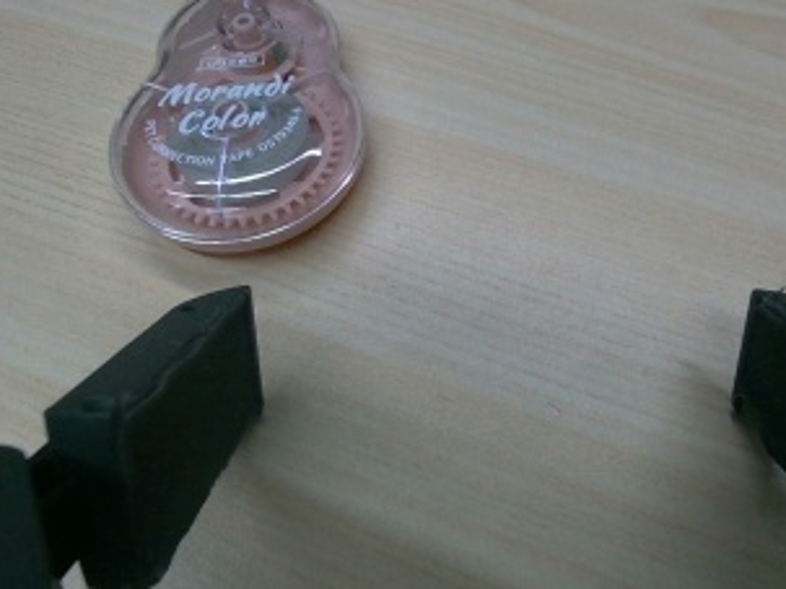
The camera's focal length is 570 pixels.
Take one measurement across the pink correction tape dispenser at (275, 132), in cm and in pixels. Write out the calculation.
True size ≈ 4.8 cm
Edges: (153, 70), (354, 173)
Apparent size = √((354 - 153)² + (173 - 70)²) = 226 px
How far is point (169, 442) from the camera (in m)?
0.063
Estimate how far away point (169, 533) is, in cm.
6.4
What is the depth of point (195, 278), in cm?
11.3
